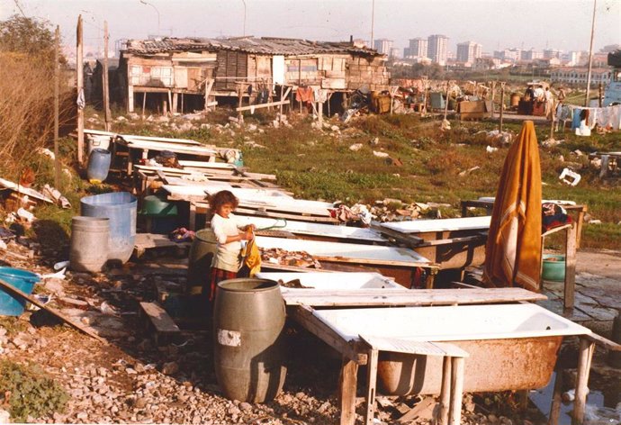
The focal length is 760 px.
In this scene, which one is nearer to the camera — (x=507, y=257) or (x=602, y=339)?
(x=602, y=339)

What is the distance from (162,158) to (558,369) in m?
8.32

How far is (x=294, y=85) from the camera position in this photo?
33.7 m

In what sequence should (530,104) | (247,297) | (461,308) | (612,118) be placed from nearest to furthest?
(247,297), (461,308), (612,118), (530,104)

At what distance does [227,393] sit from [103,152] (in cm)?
926

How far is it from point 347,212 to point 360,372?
4.59 m

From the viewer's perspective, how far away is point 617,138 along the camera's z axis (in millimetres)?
24094

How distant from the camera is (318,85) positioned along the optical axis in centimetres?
3459

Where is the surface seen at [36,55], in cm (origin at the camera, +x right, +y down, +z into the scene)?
(-749, -429, 2077)

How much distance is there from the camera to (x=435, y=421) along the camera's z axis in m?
4.95

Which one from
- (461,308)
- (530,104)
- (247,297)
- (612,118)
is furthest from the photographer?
(530,104)

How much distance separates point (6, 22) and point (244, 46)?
31.7ft

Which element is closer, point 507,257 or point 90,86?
point 507,257

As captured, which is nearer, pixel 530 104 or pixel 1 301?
pixel 1 301

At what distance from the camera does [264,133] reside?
2322 cm

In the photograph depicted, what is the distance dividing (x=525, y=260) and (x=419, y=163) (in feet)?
41.6

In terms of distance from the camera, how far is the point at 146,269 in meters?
8.90

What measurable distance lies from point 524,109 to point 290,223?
26.8 meters

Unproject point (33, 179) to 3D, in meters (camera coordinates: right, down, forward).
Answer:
(-4.22, -0.50, 11.59)

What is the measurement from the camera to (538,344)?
534 cm

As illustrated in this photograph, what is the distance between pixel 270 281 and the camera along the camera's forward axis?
5617 mm

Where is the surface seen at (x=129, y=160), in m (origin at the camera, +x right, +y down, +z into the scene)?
(-3.33, -0.95, 13.96)

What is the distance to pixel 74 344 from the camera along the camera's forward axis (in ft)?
20.3
